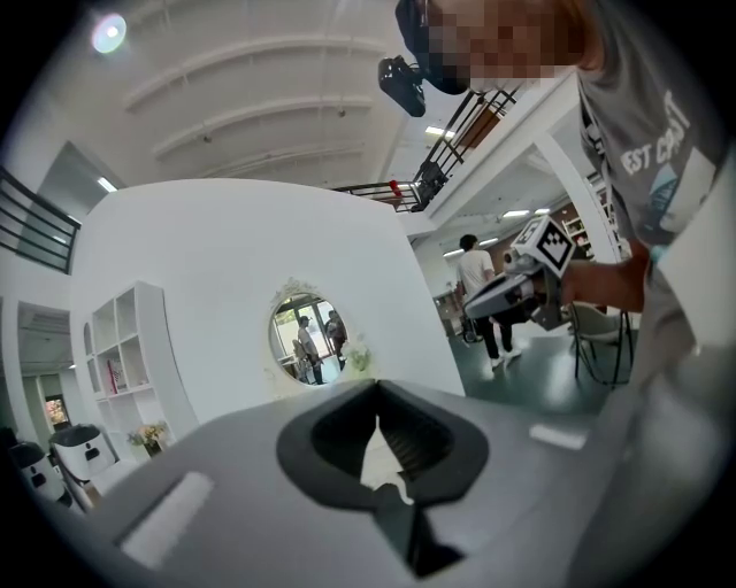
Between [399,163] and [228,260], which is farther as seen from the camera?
[399,163]

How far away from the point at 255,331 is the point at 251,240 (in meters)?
0.616

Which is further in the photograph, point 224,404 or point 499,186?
point 499,186

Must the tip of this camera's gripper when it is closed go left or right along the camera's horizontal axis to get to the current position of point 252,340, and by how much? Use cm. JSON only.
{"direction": "left", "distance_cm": 74.0}

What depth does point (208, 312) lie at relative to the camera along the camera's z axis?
0.906 metres

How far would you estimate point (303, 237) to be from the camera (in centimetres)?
111.4

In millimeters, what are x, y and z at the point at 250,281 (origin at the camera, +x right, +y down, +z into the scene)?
(-774, -90, 984)

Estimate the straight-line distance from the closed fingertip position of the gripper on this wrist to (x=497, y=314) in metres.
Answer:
0.253

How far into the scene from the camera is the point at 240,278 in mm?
975

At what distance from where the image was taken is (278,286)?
1.018 meters

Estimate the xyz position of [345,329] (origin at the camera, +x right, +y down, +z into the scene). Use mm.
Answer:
(-159, 211, 1081)

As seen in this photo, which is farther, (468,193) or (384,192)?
(384,192)

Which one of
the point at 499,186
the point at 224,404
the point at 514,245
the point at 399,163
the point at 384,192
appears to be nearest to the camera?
the point at 514,245

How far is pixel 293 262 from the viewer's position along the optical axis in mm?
1067

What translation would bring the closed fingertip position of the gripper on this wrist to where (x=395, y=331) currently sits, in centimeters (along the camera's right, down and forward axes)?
(15.9, 19.0, 105.6)

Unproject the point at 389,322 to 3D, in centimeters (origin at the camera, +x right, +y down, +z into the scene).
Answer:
(12.7, 18.0, 116.6)

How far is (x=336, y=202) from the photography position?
1.233m

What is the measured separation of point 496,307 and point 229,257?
1399 mm

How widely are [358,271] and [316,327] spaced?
46.3cm

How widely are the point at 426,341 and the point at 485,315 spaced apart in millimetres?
1056

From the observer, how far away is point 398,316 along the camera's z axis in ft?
3.924

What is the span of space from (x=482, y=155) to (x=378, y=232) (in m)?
2.395

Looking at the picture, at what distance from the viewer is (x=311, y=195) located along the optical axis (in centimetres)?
119.3

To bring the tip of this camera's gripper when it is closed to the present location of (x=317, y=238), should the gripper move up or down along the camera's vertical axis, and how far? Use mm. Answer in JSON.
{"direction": "up", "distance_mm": 453}

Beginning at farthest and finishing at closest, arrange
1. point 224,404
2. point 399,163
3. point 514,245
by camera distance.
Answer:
point 399,163, point 224,404, point 514,245

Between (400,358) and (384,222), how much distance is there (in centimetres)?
104.1

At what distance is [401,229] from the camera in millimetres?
1355
